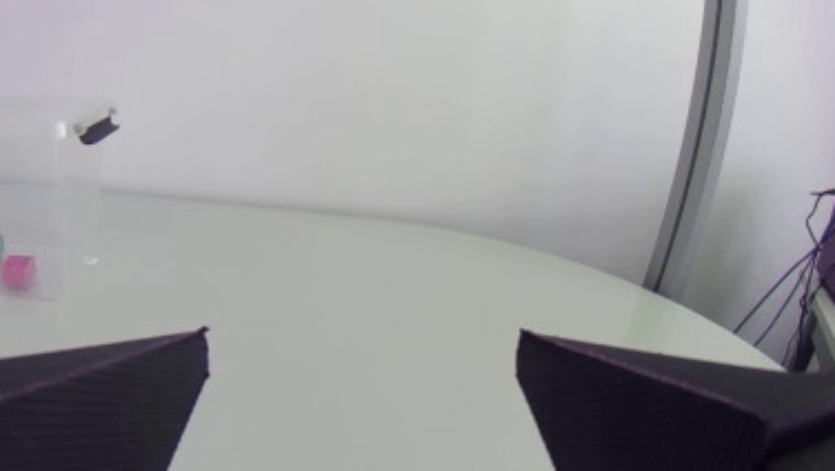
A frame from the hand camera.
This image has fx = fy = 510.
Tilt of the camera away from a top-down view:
71°
